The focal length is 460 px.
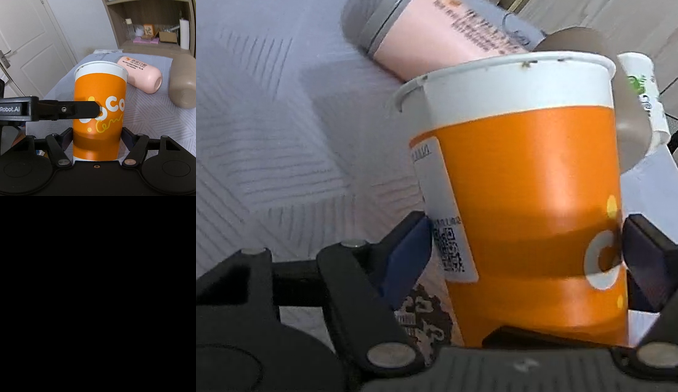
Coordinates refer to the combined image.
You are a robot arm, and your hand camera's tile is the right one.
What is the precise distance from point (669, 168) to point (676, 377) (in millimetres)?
457

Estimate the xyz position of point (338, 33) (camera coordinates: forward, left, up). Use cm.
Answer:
(28.2, 6.7, 10.3)

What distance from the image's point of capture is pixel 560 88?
12.0 centimetres

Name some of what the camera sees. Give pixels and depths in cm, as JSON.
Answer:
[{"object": "orange paper cup", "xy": [531, 204], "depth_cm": 12.4}]

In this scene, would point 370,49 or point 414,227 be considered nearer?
point 414,227

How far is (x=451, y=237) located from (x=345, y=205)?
0.095m

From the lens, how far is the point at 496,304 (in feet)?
0.438

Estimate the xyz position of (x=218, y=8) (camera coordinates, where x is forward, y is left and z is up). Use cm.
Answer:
(23.5, 13.5, 10.3)

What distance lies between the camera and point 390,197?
0.237 metres

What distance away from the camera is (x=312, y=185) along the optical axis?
21.5 centimetres

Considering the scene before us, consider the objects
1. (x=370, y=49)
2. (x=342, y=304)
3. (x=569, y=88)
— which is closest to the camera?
(x=342, y=304)

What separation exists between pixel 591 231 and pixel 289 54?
0.660 ft

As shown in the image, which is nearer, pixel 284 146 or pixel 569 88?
pixel 569 88

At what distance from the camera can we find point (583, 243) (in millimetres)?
126

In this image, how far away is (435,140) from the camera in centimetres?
13.3

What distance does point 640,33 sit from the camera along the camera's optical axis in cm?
72.1

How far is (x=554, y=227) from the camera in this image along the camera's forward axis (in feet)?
0.409

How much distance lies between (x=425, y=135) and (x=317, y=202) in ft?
0.316
